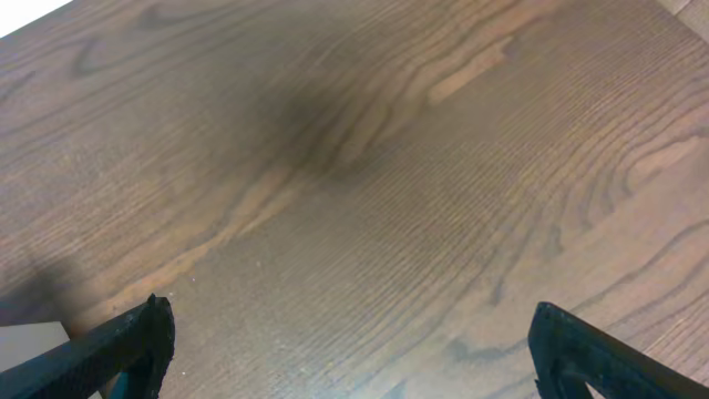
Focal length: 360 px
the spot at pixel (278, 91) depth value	14.5 inches.
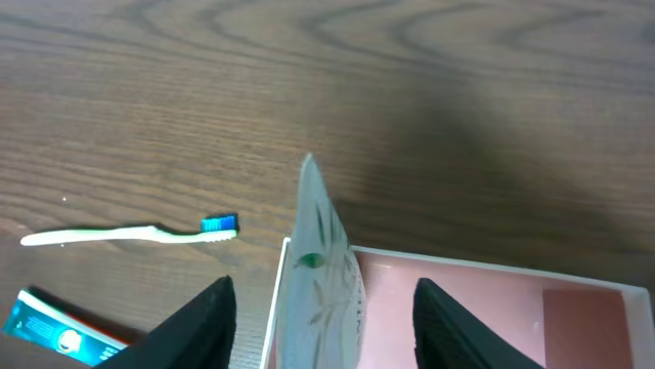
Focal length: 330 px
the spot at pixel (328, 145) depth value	11.8 inches.
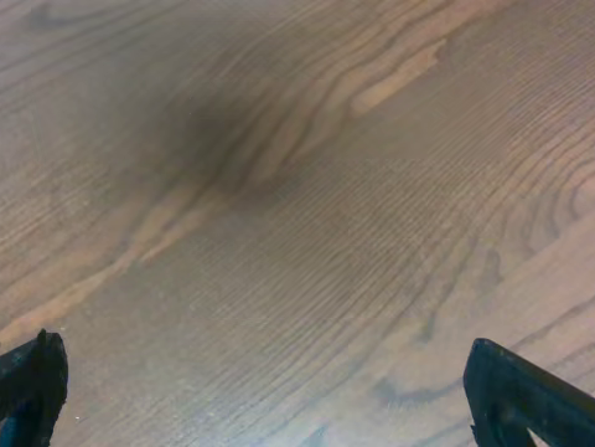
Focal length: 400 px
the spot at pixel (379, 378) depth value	12.1 inches.
